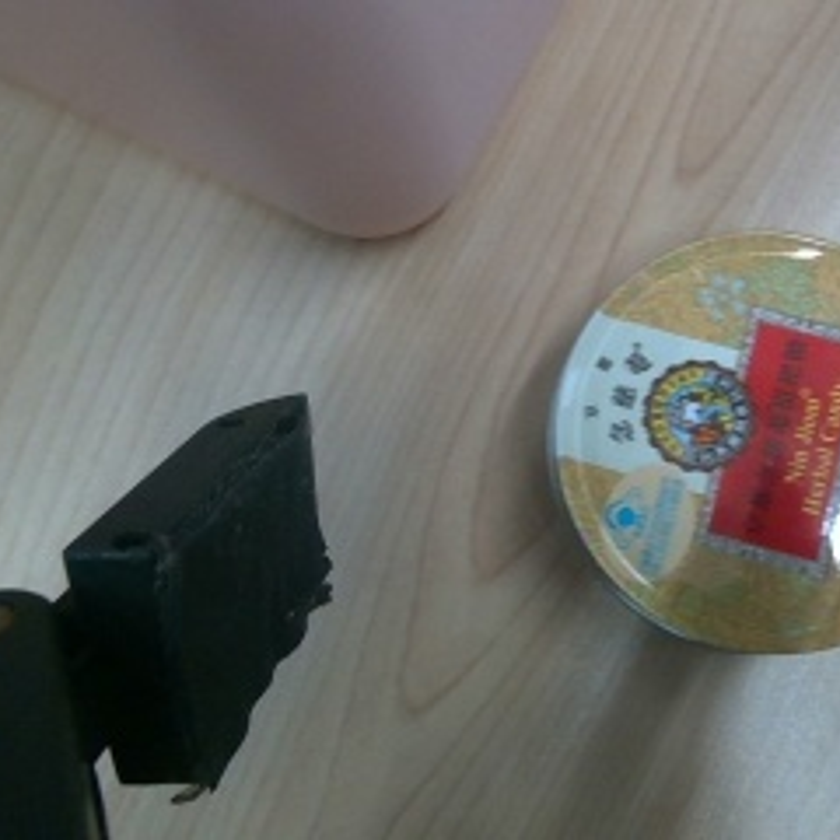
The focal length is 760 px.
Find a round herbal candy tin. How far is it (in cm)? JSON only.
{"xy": [757, 358], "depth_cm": 12.5}
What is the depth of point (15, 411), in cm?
15.3
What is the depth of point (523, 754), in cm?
14.0
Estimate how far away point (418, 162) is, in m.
0.13
